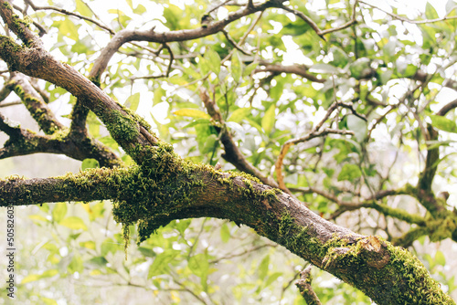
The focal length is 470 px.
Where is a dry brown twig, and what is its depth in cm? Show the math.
Position in the image: (306, 138)
Endpoints: (276, 173), (347, 104)
Apparent span = √((347 - 276)² + (173 - 104)²) = 99 px
Actual span ≈ 30.4 cm
Distance from the camera = focal length × actual span / apparent span = 470 × 30.4 / 99 = 144.3 cm
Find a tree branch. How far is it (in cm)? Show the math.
Position in the image: (230, 143)
Endpoints: (199, 89), (273, 186)
Apparent span = √((273 - 199)² + (186 - 89)²) = 122 px
Actual span ≈ 38.0 cm
Distance from the camera = focal length × actual span / apparent span = 470 × 38.0 / 122 = 146.4 cm
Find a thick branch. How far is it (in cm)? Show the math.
Position in the image: (35, 104)
Endpoints: (13, 74), (56, 131)
Apparent span = √((56 - 13)² + (131 - 74)²) = 71 px
Actual span ≈ 21.4 cm
Distance from the camera = focal length × actual span / apparent span = 470 × 21.4 / 71 = 141.7 cm
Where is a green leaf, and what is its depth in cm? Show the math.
Position in the image: (192, 113)
Endpoints: (174, 111), (210, 117)
Apparent span = √((210 - 174)² + (117 - 111)²) = 36 px
Actual span ≈ 10.5 cm
Distance from the camera = focal length × actual span / apparent span = 470 × 10.5 / 36 = 137.1 cm
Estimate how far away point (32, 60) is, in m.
1.056
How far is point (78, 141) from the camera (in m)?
1.320
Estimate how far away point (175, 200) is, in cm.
110.5
